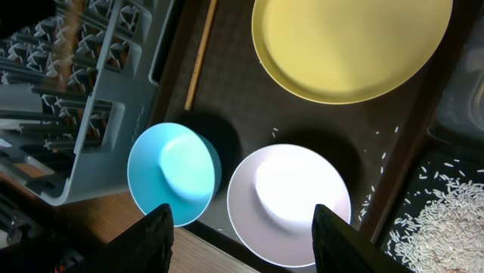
<question>Would the hand remain short of the bowl located at (284, 180) following a 260mm forward move along its axis? Yes or no?</question>
<answer>No</answer>
<question>From the wrist camera, does the bowl located at (284, 180) show up left or right of the gripper?</question>
<answer>Right</answer>
